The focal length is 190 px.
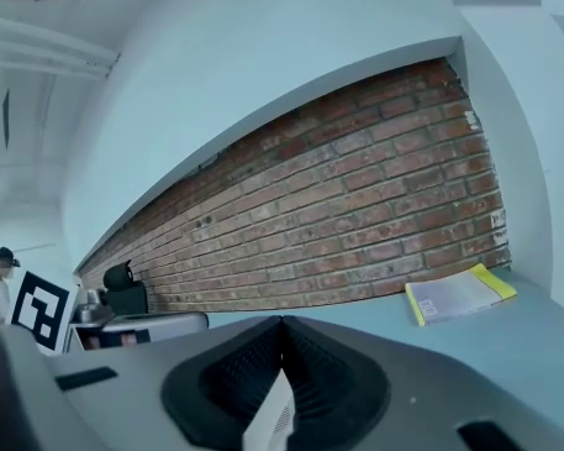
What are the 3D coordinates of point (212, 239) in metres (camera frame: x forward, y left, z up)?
(0.800, 0.307, -0.060)

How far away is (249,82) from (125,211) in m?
0.98

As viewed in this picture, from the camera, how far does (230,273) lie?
30.79 inches

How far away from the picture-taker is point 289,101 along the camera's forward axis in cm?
49.2

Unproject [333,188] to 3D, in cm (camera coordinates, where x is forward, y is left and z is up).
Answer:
(56.6, -16.2, 11.7)

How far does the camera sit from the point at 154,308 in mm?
1153

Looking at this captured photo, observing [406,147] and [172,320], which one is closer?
[172,320]

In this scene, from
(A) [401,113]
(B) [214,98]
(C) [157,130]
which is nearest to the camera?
(A) [401,113]

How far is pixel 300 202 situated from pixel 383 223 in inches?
10.66

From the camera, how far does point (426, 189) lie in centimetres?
45.2

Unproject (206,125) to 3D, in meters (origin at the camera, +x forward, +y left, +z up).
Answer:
(0.574, 0.259, 0.343)

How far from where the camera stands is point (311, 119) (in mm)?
562

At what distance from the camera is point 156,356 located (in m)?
0.05

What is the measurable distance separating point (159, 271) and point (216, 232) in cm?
59.9

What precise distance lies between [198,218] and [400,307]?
856mm

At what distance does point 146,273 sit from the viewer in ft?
3.70

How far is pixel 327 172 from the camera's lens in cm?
56.7

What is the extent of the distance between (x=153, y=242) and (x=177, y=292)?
337 millimetres

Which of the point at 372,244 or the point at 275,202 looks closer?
the point at 372,244

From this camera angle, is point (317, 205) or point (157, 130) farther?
point (157, 130)

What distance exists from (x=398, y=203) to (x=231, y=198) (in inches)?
23.42

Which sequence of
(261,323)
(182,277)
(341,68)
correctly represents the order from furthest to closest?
(182,277)
(341,68)
(261,323)

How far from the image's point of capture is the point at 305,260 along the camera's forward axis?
63.3cm
